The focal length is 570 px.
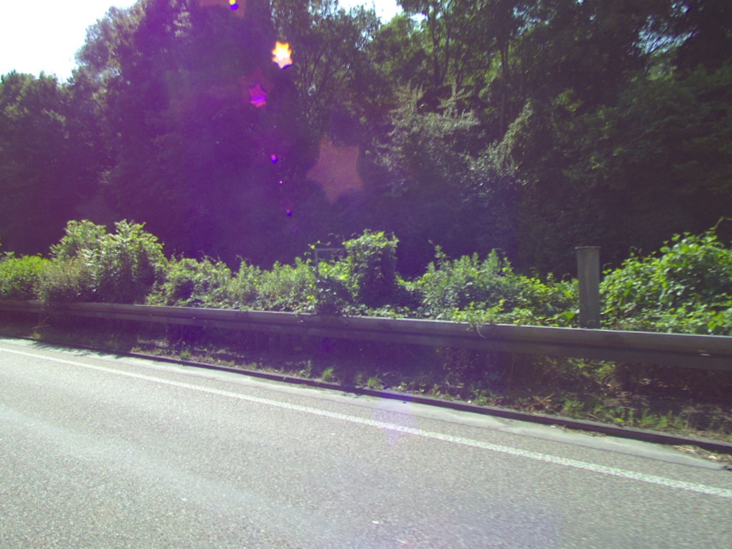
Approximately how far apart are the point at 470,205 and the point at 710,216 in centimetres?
846

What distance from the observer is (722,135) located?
737 inches

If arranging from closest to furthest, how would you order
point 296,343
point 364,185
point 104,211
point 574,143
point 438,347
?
point 438,347 < point 296,343 < point 574,143 < point 364,185 < point 104,211

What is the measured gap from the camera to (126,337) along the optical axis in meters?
10.8

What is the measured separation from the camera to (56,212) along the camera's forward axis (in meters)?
47.2

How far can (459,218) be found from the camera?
25193 millimetres

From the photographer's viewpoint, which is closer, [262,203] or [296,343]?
[296,343]

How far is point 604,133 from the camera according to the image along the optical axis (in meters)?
20.6

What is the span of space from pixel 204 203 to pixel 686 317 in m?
29.8

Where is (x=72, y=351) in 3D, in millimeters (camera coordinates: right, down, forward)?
(-5600, 1446, 10248)

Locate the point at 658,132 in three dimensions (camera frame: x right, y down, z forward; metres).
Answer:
(9.25, -4.43, 19.28)

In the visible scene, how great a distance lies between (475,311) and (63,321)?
946 centimetres

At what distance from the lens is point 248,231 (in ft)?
109

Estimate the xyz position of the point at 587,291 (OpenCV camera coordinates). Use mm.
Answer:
(2929, 219, 7982)

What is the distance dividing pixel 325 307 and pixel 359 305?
0.47 meters

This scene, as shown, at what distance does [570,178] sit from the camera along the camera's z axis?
74.3 ft

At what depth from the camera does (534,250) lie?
2334 centimetres

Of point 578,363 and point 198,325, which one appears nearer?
point 578,363

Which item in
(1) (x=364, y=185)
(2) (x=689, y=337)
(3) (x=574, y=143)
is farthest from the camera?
(1) (x=364, y=185)

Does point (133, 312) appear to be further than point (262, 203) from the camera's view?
No

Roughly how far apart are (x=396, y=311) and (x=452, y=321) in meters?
0.77

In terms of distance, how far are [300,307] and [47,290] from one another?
821 cm

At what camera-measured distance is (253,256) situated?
31.9 meters
